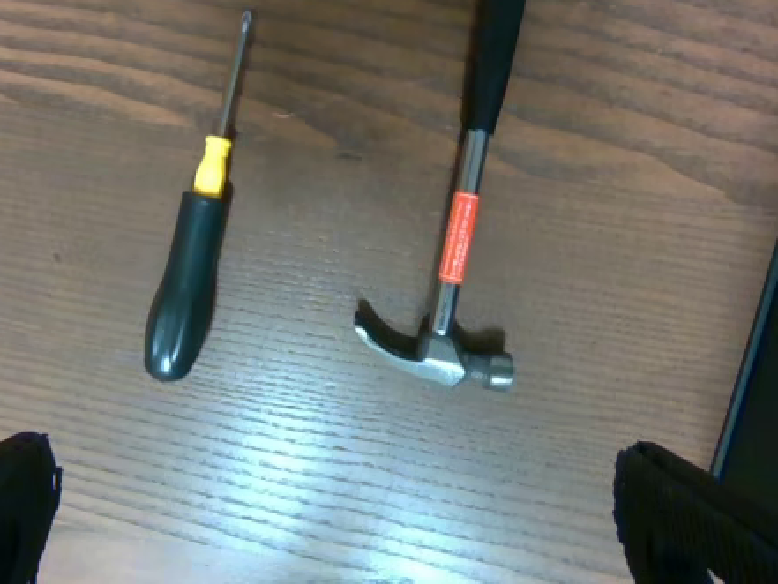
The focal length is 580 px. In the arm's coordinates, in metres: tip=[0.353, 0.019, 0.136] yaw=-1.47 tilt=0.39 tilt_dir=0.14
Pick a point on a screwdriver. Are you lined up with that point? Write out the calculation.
Screwdriver: at (179, 321)
Spot straight below the gripper: (340, 323)
Offset right in the picture ≈ -0.064 m
Offset up in the picture ≈ 0.003 m
Picture right, in the arm's axes = (cos(yaw), sin(yaw)) = (cos(-1.47), sin(-1.47)) = (0.101, -0.995)
Picture up, in the arm's axes = (-sin(yaw), cos(yaw)) = (0.995, 0.101)
Move = offset right * picture right + offset up * picture up = -0.064 * (0.101, -0.995) + 0.003 * (0.995, 0.101) = (-0.003, 0.064) m
Target = tip + move = (0.353, 0.019) + (-0.003, 0.064) = (0.350, 0.083) m
Distance to move = sqrt((-0.003)^2 + 0.064^2) = 0.064 m
Lined up (within 0.02 m)? 0.064 >= 0.02, so no
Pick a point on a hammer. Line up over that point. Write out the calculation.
Hammer: at (429, 355)
Spot straight below the gripper: (340, 323)
Offset right in the picture ≈ 0.035 m
Offset up in the picture ≈ -0.010 m
Picture right, in the arm's axes = (cos(yaw), sin(yaw)) = (cos(-1.47), sin(-1.47)) = (0.101, -0.995)
Picture up, in the arm's axes = (-sin(yaw), cos(yaw)) = (0.995, 0.101)
Move = offset right * picture right + offset up * picture up = 0.035 * (0.101, -0.995) + (-0.010) * (0.995, 0.101) = (-0.006, -0.036) m
Target = tip + move = (0.353, 0.019) + (-0.006, -0.036) = (0.347, -0.017) m
Distance to move = sqrt((-0.006)^2 + (-0.036)^2) = 0.036 m
Lined up to begin with (within 0.02 m)? 0.036 >= 0.02, so no
